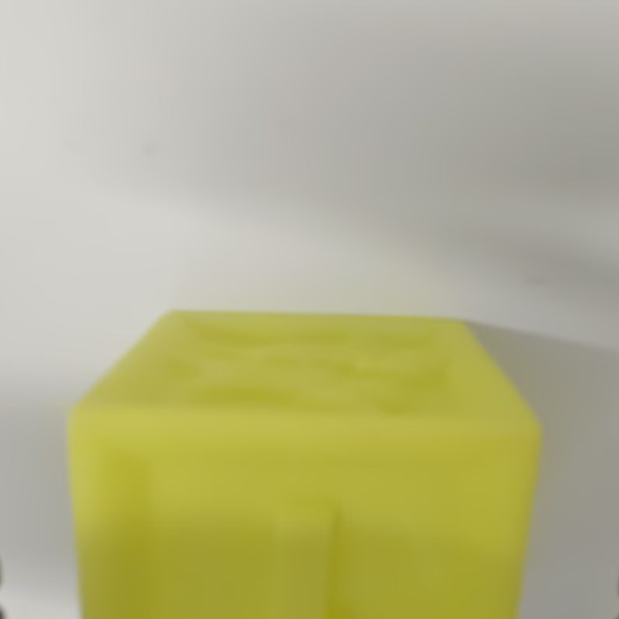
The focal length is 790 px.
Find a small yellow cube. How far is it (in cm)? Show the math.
Position in the image: (302, 489)
Endpoints: (76, 527), (526, 527)
Span in the image = 526 - 76 = 450 px
True span ~ 5.5 cm
Depth = focal length * true span / span in the image = 790 * 5.5 / 450 = 9.7 cm
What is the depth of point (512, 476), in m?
0.094
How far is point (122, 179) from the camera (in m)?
0.132
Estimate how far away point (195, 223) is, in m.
0.134
